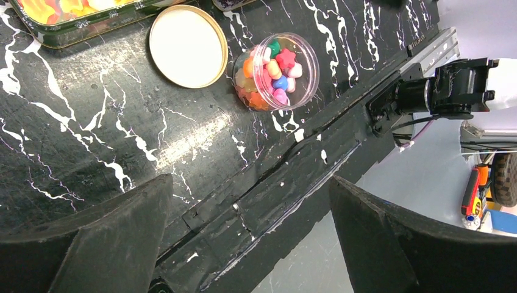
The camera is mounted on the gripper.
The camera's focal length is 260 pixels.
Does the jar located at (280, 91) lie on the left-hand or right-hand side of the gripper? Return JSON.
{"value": "right"}
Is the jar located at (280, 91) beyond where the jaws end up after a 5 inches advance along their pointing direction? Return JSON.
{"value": true}
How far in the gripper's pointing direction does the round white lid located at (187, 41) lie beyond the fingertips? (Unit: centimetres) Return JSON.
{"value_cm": 19}
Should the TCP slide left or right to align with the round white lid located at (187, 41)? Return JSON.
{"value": "left"}
